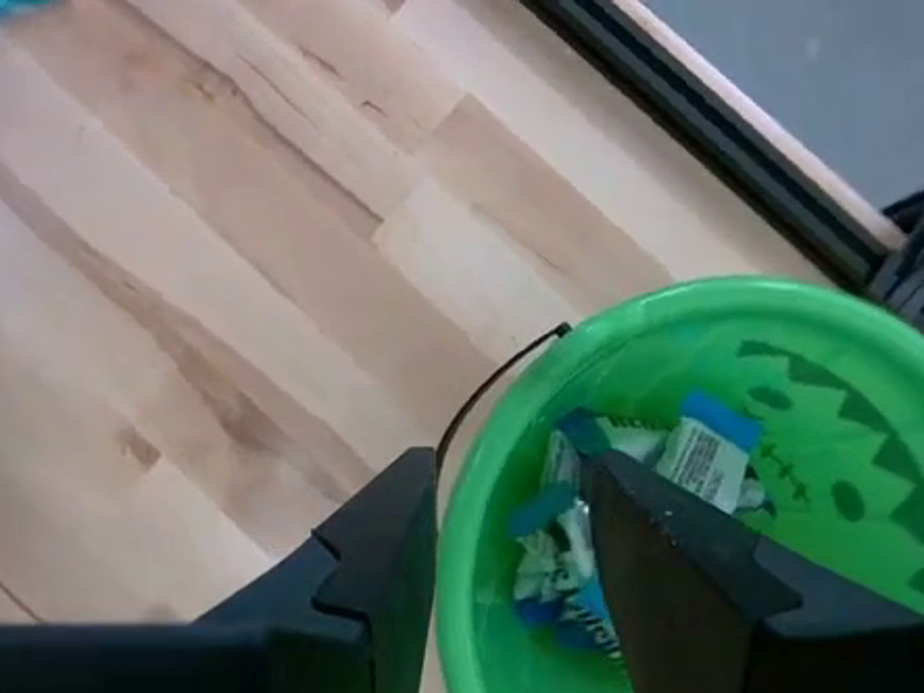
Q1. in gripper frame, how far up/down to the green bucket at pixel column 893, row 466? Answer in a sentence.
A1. Shift 4.8 centimetres down.

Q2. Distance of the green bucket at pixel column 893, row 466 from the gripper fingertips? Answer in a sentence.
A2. The green bucket at pixel column 893, row 466 is 16.5 centimetres away.

